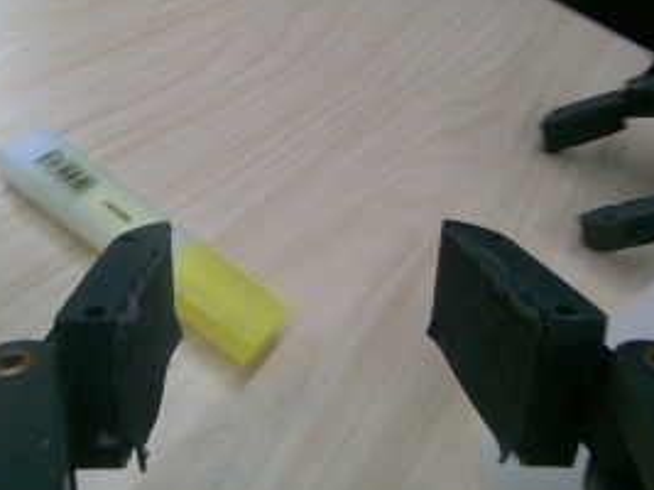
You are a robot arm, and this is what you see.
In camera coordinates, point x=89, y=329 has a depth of 6.6 centimetres.
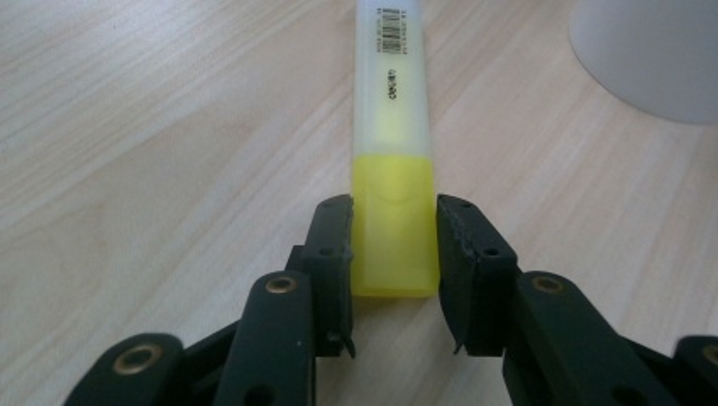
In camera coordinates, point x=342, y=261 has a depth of 7.4 centimetres.
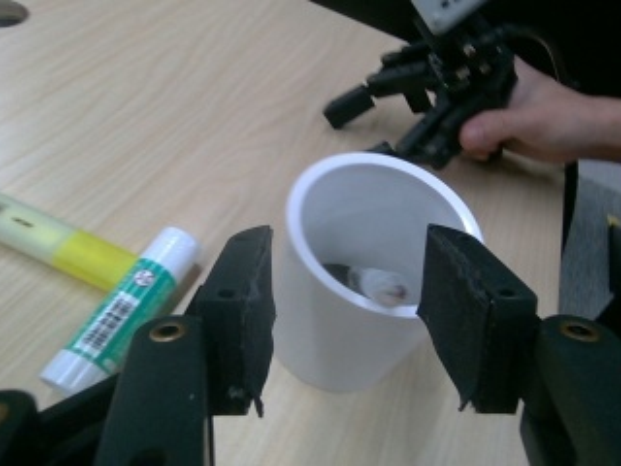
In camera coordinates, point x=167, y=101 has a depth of 33.9 centimetres.
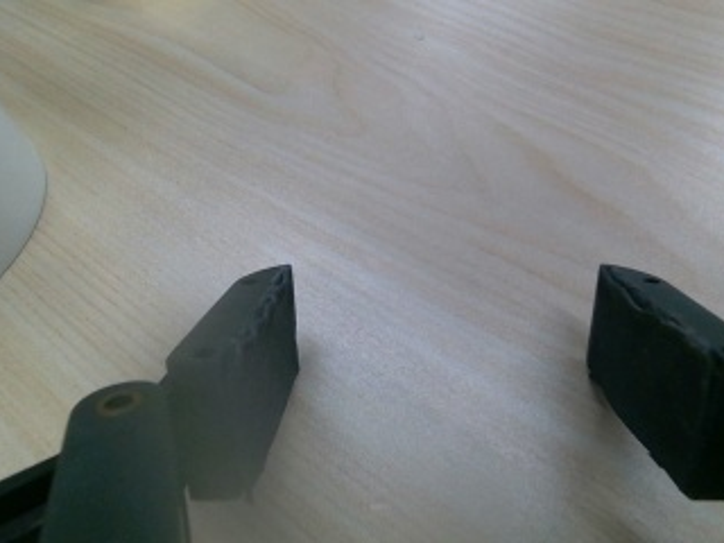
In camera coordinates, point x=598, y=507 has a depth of 8.9 centimetres.
